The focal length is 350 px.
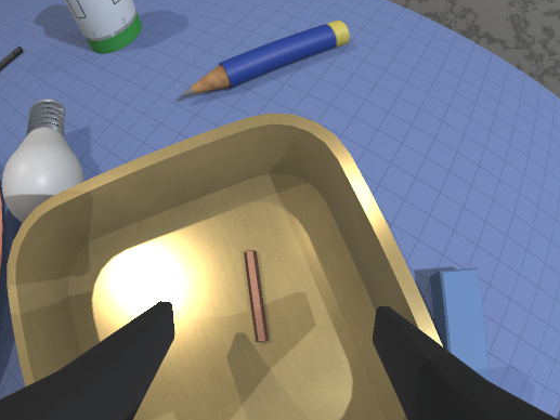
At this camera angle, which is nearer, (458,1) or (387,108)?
(387,108)

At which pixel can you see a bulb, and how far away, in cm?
[40, 161], 14.8 cm

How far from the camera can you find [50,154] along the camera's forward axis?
0.15 m

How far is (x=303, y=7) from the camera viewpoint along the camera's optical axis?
252 mm

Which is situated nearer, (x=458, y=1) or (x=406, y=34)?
(x=406, y=34)

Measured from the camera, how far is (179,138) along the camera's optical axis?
205 millimetres

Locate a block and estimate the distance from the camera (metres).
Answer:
[460,316], 0.148 metres

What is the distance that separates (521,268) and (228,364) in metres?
0.17

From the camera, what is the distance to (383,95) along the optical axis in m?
0.21

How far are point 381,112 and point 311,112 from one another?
0.04 metres

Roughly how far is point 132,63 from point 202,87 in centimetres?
7.8

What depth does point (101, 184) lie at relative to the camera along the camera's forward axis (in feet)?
0.46

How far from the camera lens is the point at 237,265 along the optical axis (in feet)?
0.56

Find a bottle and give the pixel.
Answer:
(98, 1)

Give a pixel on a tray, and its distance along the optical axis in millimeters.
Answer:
(197, 264), 173 millimeters

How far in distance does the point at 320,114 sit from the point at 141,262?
13.6 centimetres

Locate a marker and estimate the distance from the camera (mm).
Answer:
[272, 56], 208 mm

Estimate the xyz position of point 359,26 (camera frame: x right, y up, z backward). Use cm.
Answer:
(6.2, 14.4, -24.3)

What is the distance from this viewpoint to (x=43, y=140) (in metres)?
0.16

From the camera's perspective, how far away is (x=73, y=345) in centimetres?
15.0

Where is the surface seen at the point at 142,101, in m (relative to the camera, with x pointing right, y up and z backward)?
(-0.094, 0.075, -0.218)

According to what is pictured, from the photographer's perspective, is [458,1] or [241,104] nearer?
[241,104]
